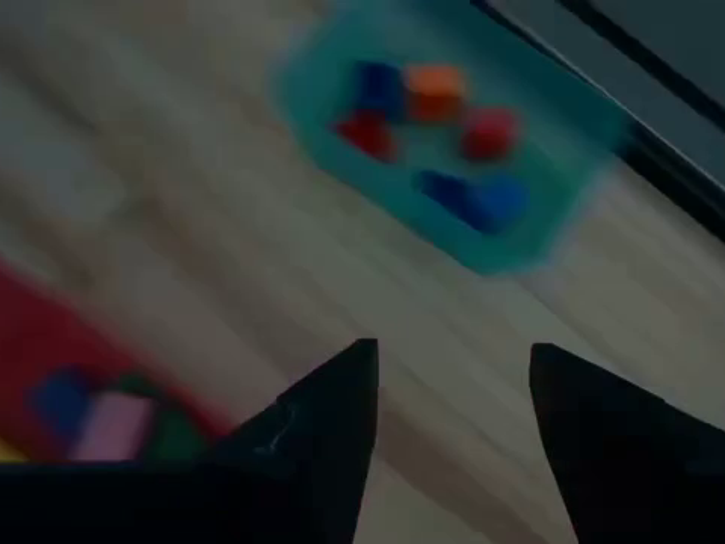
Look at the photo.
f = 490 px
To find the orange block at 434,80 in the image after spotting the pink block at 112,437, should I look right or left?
Right.
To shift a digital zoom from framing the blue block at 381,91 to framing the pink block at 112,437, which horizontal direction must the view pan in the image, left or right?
Left.
